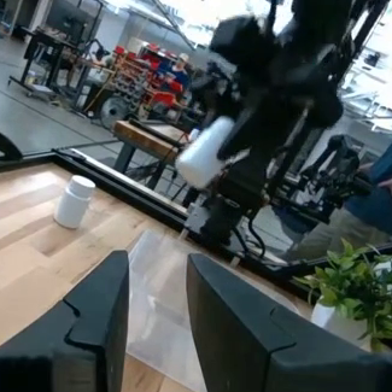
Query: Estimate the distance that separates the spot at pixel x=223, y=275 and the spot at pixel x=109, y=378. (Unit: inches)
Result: I'd say 1.4 inches.
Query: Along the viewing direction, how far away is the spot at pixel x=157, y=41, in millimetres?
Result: It's about 4611 millimetres away.
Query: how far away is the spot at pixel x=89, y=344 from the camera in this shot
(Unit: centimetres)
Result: Estimated at 5.8 centimetres.
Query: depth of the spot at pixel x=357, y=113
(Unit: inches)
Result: It's roughly 178.3 inches from the lens.
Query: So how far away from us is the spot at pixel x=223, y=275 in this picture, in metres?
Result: Estimated at 0.091 metres.
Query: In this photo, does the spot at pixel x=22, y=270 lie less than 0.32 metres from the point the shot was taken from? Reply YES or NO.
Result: NO.
